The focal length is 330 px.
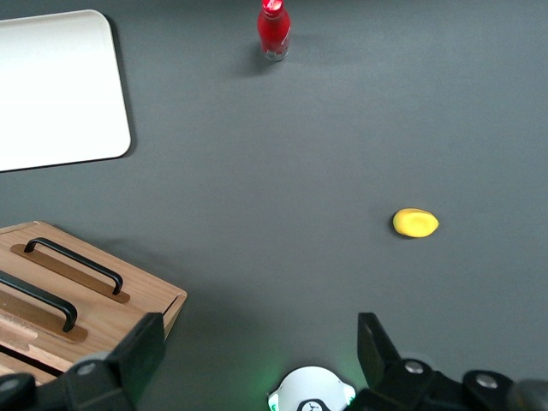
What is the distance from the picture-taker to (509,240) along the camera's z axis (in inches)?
26.63

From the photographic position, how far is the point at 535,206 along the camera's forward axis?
2.185 feet

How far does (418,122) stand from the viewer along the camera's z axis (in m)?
0.642

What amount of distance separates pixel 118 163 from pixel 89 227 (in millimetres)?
146

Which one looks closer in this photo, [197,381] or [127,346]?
[127,346]

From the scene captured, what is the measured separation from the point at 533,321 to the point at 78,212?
985 millimetres

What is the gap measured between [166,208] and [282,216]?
236 mm

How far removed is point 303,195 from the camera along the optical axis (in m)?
0.663

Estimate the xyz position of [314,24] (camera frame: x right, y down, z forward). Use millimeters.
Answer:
(69, -341, 616)

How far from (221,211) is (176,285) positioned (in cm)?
18.6

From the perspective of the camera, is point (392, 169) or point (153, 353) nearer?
point (153, 353)

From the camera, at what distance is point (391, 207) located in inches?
26.24

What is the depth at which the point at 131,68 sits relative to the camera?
627mm

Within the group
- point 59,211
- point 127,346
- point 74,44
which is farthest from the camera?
point 59,211

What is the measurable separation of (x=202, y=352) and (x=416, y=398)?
714mm

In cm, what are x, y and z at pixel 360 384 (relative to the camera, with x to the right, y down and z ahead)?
(18.3, 39.5, 72.5)

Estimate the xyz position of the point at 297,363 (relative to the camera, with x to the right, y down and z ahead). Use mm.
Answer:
(42, 345, 717)

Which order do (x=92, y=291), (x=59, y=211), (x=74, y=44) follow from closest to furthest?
(x=92, y=291) → (x=74, y=44) → (x=59, y=211)

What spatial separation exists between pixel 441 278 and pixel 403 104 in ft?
1.203

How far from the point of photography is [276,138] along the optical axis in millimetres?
646

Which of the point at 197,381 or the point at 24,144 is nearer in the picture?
the point at 24,144

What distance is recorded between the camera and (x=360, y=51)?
62.3cm

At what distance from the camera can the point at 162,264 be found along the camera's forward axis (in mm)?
682
